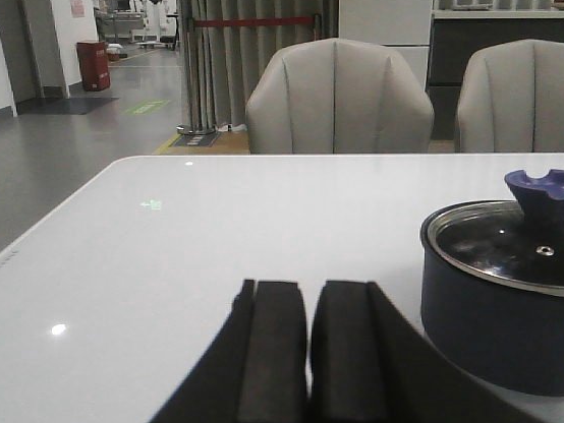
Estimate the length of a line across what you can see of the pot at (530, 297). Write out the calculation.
Actual size ≈ 15.2 cm
Opposite edges: (530, 178), (530, 393)
Size in pixels = 393 - 178 = 215 px
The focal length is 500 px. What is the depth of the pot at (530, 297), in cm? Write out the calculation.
Depth = focal length × actual size / size in pixels = 500 × 15.2 / 215 = 35.3 cm
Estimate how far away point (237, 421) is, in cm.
7.3
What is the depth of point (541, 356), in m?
0.337
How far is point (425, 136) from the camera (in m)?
1.256
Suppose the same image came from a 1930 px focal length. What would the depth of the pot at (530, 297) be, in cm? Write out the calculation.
Depth = focal length × actual size / size in pixels = 1930 × 15.2 / 215 = 136.4 cm
